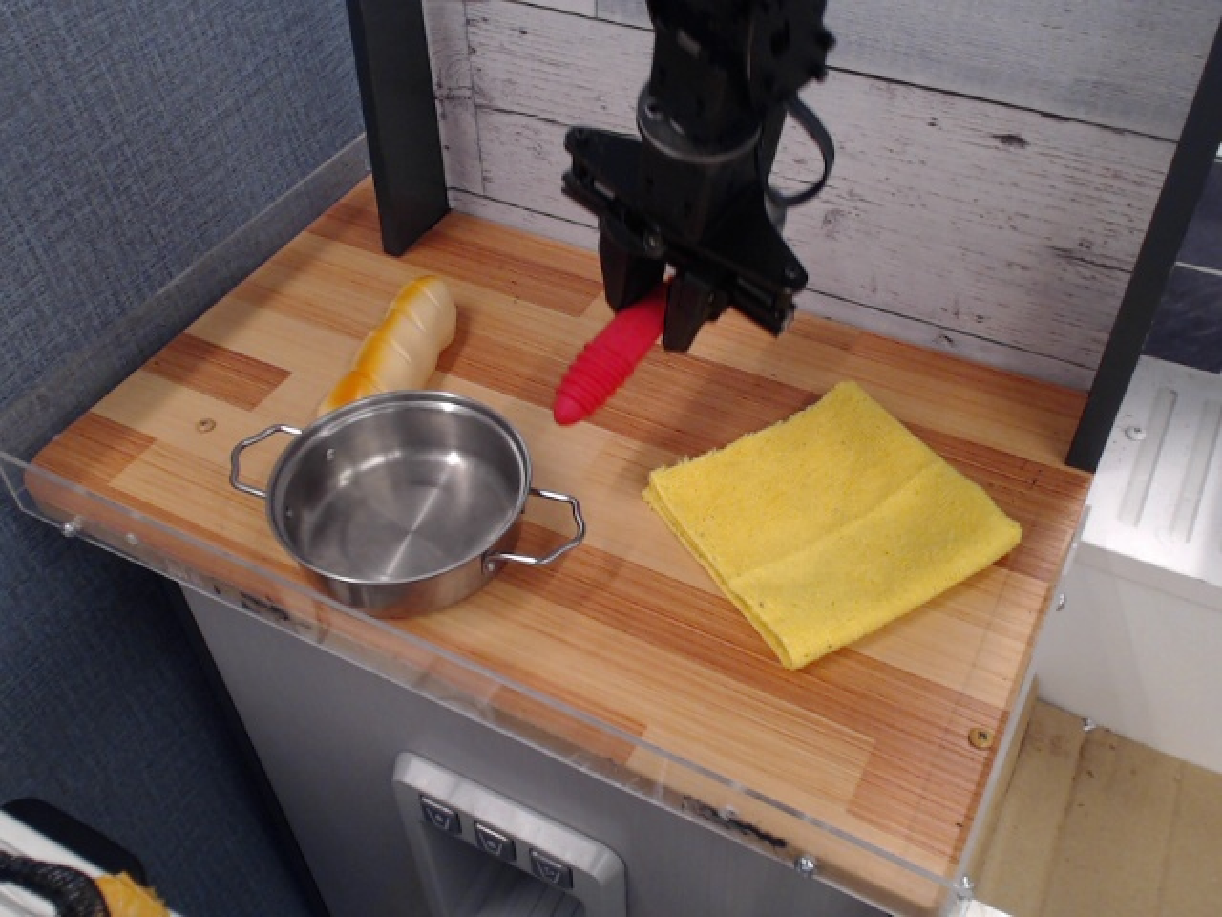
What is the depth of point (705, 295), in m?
0.409
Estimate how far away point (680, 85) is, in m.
0.347
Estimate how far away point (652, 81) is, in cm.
35.6
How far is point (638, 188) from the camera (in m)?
0.397
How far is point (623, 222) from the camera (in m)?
0.418
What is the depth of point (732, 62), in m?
0.328
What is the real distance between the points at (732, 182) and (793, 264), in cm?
3.5
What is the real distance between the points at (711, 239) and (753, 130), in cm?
4.6
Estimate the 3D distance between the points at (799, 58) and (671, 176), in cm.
5.9
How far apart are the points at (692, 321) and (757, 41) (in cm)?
13.0
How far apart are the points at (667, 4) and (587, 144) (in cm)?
7.6
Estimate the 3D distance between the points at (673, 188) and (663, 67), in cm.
4.6
